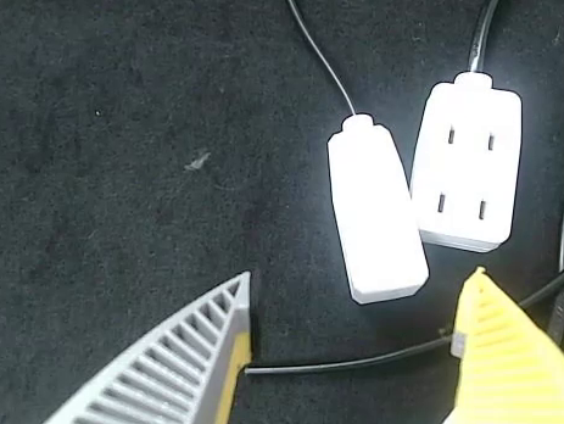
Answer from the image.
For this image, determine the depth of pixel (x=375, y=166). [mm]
I'd say 153 millimeters.
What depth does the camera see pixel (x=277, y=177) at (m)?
Looks like 0.181 meters.
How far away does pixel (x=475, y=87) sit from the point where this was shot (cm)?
It's 16.8 centimeters away.
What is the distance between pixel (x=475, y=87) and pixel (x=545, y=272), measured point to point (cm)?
approx 6.0 centimeters
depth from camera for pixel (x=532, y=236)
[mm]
Close to 171 millimeters.
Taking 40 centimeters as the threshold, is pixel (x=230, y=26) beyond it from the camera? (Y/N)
N
